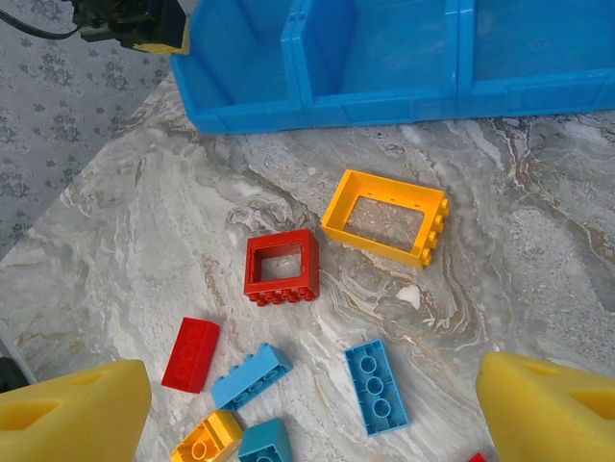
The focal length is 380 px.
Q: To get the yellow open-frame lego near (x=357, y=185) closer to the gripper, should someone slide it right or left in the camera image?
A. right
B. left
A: B
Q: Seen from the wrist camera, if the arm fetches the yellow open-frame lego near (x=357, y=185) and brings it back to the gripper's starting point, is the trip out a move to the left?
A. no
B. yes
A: A
